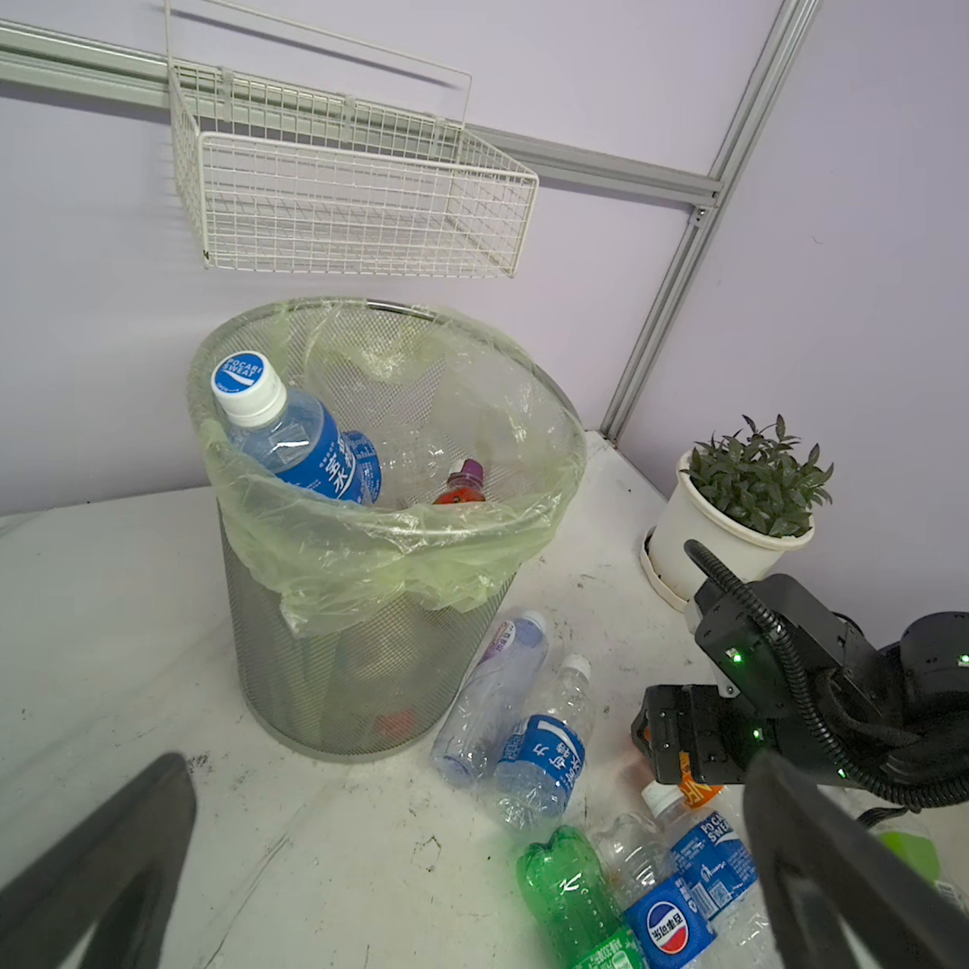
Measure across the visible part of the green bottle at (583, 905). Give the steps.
Actual span ≈ 5.4 cm
Edge pixels: (541, 925), (611, 893)
Span in pixels = √((611 - 541)² + (925 - 893)²) = 77 px
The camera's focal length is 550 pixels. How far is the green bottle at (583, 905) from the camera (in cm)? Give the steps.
Depth = focal length · actual span / span in pixels = 550 · 5.4 / 77 = 38.6 cm
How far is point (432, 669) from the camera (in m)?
0.40
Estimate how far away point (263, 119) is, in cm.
46.6
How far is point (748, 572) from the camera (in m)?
0.64
